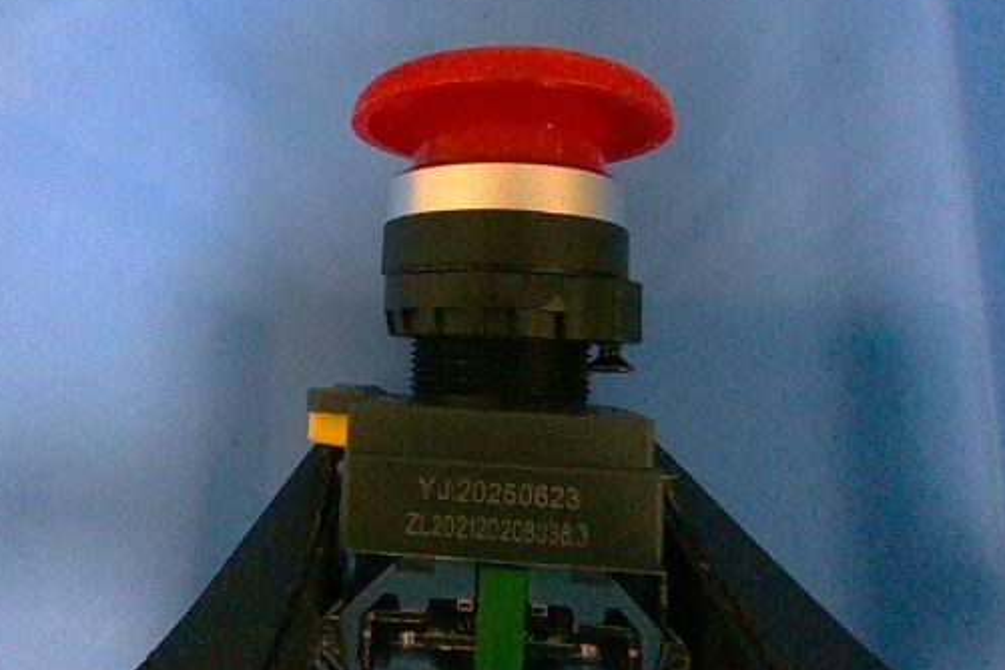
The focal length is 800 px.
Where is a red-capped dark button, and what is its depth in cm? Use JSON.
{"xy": [498, 103], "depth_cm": 8.4}
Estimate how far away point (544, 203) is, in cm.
8.3
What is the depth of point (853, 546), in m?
0.10
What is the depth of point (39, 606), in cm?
11.7
